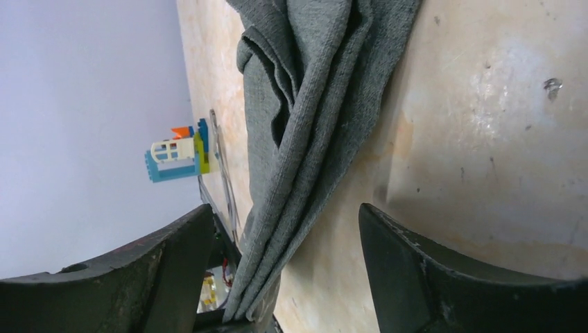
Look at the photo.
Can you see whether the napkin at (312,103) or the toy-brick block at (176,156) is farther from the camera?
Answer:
The toy-brick block is the farther one.
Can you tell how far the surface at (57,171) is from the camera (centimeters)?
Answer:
Depth: 69.2 cm.
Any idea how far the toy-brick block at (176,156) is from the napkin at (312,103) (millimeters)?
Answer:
516 mm or so.
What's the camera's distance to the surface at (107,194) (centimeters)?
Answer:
Its depth is about 75.5 cm.
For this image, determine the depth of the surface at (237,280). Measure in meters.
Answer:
0.191 m.
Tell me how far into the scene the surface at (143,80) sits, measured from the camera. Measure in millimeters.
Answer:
Approximately 711 mm.
